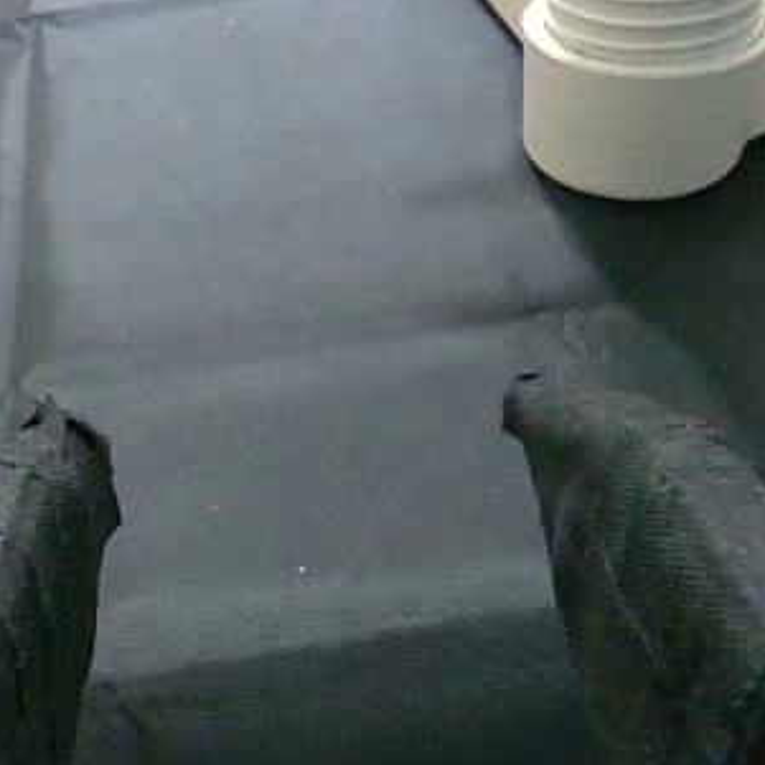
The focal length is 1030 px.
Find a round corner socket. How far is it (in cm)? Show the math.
Pixel: (613, 130)
Endpoints: (525, 93), (762, 119)
Apparent span = √((762 - 525)² + (119 - 93)²) = 238 px
Real span ≈ 5.4 cm
Distance = focal length · real span / apparent span = 1030 · 5.4 / 238 = 23.4 cm
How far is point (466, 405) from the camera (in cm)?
20.0
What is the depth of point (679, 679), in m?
0.069
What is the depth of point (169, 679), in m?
0.164
